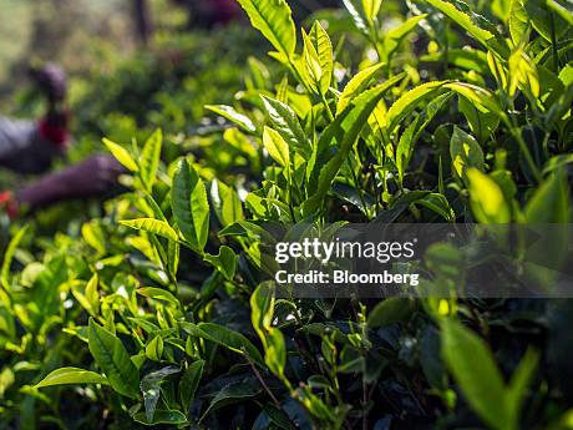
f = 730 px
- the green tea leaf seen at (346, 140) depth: 0.464 m.
